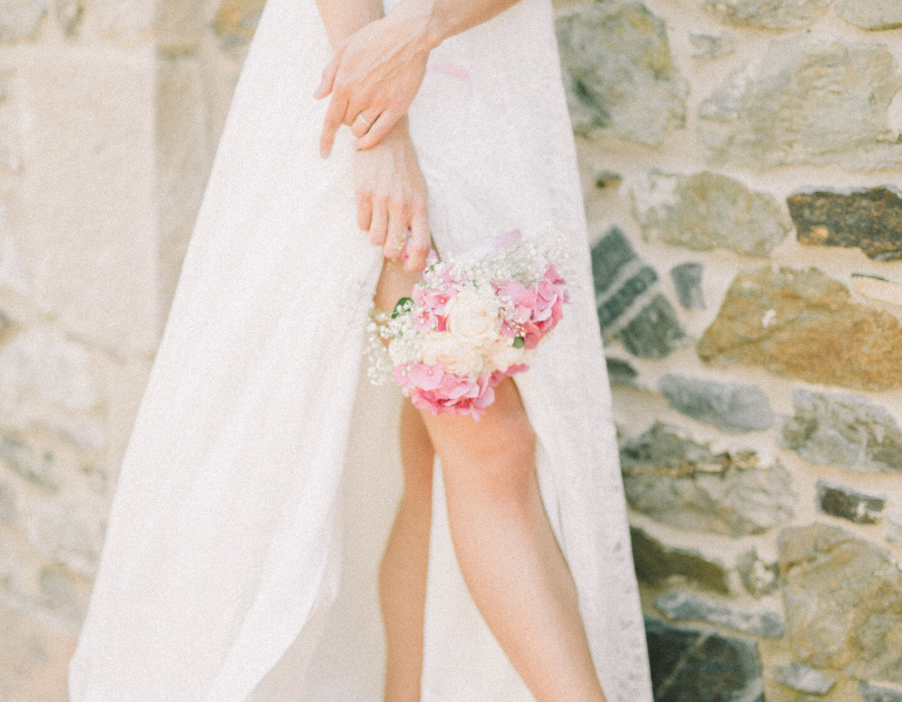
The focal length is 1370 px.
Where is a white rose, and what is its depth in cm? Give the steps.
Pixel: (451, 354)
Edge pixels: (423, 342), (482, 367)
Size in the image = sqrt((482 - 423)^2 + (367 - 342)^2) = 64 px
Physical size: about 7.2 cm
Distance = focal length * physical size / size in the image = 1370 * 7.2 / 64 = 154.1 cm
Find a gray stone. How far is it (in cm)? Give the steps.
Pixel: (703, 486)
Edge pixels: (621, 462), (793, 509)
Size in the image = sqrt((793 - 621)^2 + (509 - 462)^2) = 178 px
Physical size: about 26.7 cm
Distance = focal length * physical size / size in the image = 1370 * 26.7 / 178 = 205.5 cm
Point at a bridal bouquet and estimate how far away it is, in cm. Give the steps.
Pixel: (471, 324)
Edge pixels: (399, 382), (549, 259)
Size in the image = sqrt((549 - 399)^2 + (382 - 259)^2) = 194 px
Physical size: about 22.1 cm
Distance = focal length * physical size / size in the image = 1370 * 22.1 / 194 = 156.1 cm
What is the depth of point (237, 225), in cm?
182.2
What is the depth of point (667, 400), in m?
2.083
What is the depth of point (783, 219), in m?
1.922
